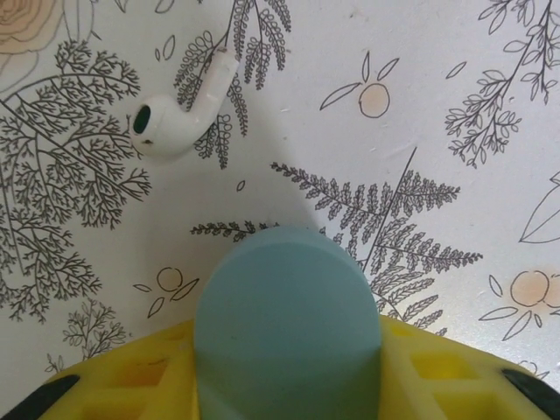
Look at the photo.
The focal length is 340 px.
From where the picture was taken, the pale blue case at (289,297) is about 3 inches away.
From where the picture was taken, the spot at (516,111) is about 3 inches away.
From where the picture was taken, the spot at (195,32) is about 3 inches away.
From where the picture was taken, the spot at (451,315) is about 4 inches away.
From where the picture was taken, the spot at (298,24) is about 3 inches away.
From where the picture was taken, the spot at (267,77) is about 3 inches away.
